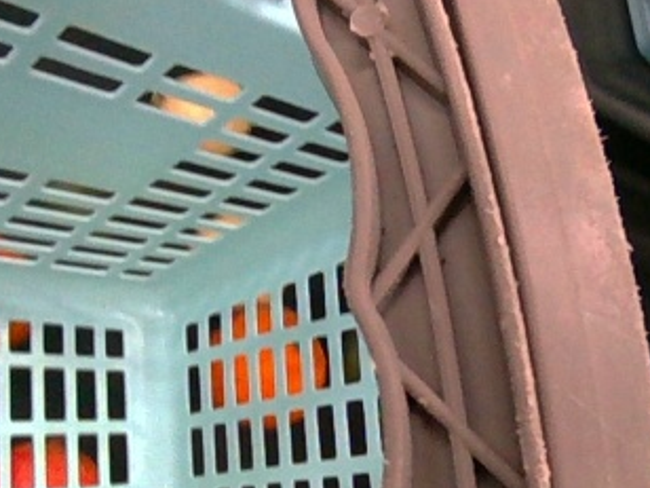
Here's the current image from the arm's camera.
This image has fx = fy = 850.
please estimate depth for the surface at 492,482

It's roughly 2.7 inches from the lens.

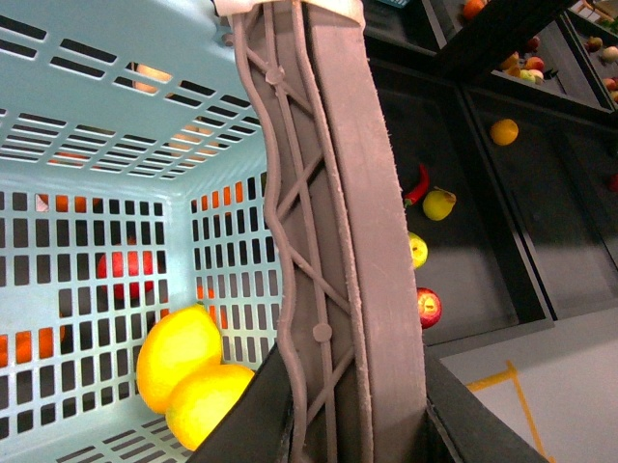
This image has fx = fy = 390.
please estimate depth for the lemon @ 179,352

It's roughly 11.4 inches from the lens.

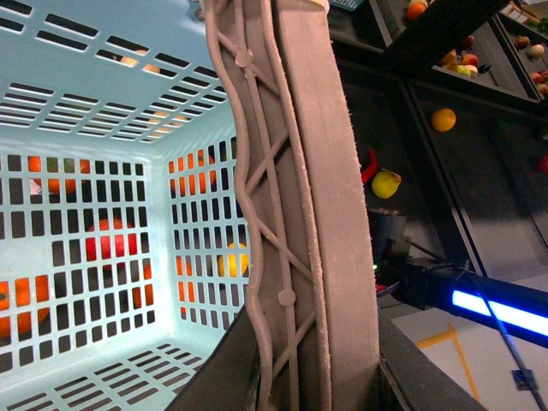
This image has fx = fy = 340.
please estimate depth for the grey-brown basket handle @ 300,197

It's roughly 2.8 inches from the lens.

